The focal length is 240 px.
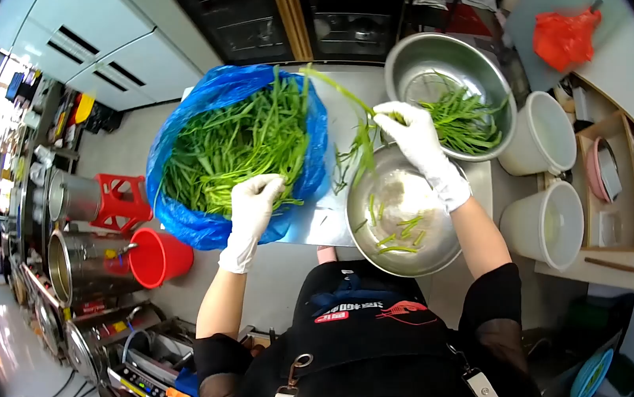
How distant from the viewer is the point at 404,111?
0.989 ft

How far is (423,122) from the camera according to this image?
0.966 ft

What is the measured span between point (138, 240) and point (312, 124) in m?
1.269

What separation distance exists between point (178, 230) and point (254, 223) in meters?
0.228

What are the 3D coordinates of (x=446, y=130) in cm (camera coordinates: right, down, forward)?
(33.1, -17.5, 53.7)

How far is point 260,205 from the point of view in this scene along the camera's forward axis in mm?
349

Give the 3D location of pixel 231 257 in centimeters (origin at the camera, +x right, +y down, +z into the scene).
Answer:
(-12.6, 8.6, 33.5)

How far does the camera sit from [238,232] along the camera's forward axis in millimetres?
343

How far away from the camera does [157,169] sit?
444mm

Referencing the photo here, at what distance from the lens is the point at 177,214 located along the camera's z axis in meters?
0.459

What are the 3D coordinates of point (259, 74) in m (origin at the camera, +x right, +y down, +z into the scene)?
(-0.130, -0.282, 0.487)

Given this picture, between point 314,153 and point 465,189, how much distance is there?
310 millimetres

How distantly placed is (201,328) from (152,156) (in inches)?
13.77

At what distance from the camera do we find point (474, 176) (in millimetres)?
581

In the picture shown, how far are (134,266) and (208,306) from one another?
4.133 ft

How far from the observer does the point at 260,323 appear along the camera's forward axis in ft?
4.470

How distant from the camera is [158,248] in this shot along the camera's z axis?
1113mm

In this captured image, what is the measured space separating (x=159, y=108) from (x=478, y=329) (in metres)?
2.319
